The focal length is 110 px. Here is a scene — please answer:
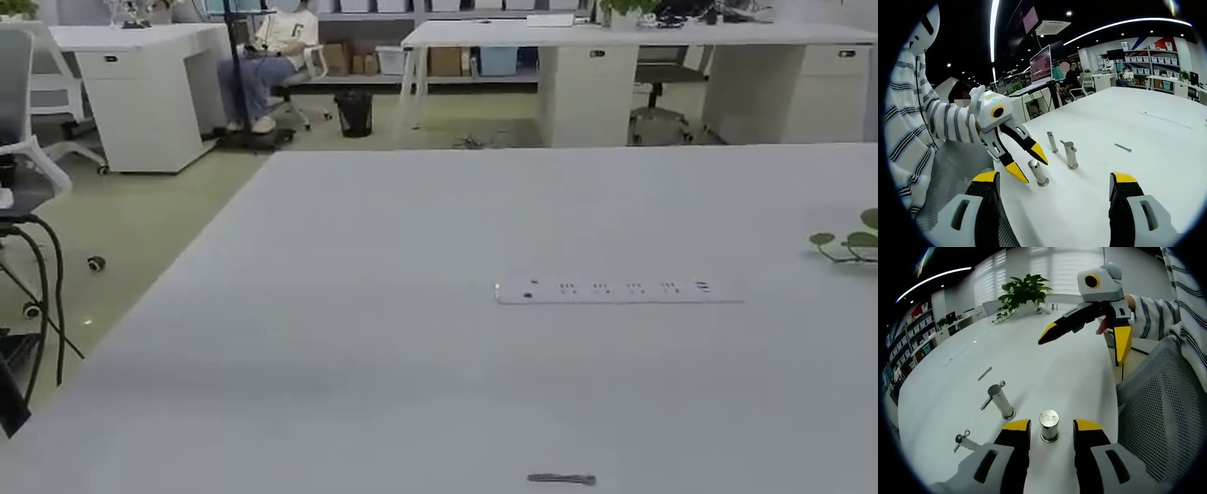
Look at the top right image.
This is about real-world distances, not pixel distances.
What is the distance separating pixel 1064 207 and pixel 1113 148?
0.619 feet

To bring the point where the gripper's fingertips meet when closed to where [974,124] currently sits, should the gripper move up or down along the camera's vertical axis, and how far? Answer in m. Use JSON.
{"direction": "up", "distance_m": 0.065}

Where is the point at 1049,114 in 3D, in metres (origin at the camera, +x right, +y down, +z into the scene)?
(-0.003, -0.070, 0.626)

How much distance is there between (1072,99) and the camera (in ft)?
7.183

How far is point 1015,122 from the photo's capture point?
0.756 feet

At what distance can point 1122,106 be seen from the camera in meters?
0.465

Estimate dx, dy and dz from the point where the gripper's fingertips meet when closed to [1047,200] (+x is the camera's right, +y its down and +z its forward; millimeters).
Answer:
(-8, 78, 48)

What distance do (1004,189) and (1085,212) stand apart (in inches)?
7.42

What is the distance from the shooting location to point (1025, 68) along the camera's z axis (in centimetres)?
479.0

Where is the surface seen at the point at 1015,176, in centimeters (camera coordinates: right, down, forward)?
(-6.2, 8.9, 17.4)

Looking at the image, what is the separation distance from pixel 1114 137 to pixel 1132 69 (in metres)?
5.408

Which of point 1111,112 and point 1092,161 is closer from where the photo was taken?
point 1092,161

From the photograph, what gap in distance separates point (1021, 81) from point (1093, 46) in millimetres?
4232

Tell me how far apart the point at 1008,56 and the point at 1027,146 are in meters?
4.961

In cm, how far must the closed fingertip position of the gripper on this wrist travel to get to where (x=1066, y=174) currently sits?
11.1

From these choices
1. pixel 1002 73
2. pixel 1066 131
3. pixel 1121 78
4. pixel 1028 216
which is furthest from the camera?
pixel 1002 73

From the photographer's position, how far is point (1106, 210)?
12.0cm

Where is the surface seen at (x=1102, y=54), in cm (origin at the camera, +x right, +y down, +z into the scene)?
(269.0, -365.4, 418.4)

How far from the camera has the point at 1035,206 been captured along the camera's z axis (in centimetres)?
16.4

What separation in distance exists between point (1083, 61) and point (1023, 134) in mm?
6176

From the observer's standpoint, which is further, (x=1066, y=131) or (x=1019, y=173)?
(x=1066, y=131)

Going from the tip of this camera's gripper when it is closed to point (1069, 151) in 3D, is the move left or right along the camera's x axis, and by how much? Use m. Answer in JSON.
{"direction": "right", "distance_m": 0.036}

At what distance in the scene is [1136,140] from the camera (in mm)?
236

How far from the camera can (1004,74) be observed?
4562 mm

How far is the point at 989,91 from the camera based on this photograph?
6.92 inches

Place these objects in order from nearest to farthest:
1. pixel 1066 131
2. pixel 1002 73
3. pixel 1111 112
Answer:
pixel 1066 131
pixel 1111 112
pixel 1002 73
